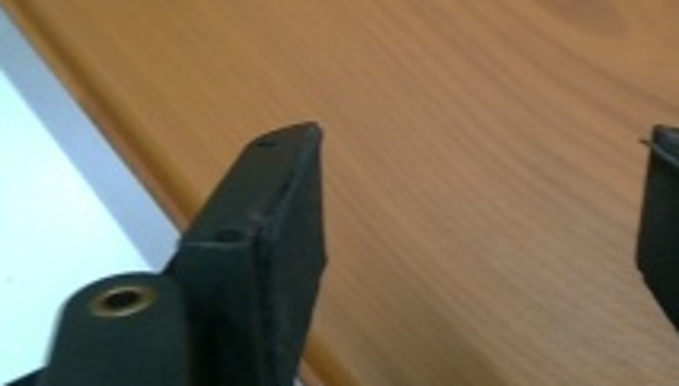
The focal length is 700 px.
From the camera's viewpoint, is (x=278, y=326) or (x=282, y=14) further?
(x=282, y=14)

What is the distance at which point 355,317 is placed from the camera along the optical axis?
14.1 cm

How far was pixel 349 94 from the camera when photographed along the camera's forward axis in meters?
0.17

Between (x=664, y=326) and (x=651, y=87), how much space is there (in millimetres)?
62

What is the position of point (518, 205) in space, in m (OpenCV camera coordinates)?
(0.040, 0.003, 0.151)

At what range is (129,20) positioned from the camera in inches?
7.08

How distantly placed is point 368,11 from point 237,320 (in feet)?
0.40

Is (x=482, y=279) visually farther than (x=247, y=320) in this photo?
Yes

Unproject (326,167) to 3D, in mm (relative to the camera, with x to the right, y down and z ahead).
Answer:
(-2, -6, 158)

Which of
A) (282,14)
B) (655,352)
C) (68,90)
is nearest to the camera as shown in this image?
(655,352)

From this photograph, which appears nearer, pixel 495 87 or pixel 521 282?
pixel 521 282

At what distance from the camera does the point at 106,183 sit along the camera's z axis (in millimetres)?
160

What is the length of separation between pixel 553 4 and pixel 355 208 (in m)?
0.08

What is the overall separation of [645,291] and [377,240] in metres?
0.06

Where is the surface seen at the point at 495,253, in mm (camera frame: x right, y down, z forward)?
(34, 13, 146)

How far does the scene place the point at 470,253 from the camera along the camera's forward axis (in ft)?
0.48

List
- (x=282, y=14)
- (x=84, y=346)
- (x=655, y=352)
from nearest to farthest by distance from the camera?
(x=84, y=346), (x=655, y=352), (x=282, y=14)

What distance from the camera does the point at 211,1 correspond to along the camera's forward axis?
18.3cm

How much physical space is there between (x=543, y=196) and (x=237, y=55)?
0.08 meters

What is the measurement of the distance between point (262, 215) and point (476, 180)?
8.7 cm

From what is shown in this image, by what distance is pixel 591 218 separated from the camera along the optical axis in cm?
14.9

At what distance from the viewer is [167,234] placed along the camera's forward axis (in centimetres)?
15.1

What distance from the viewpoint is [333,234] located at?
150 mm
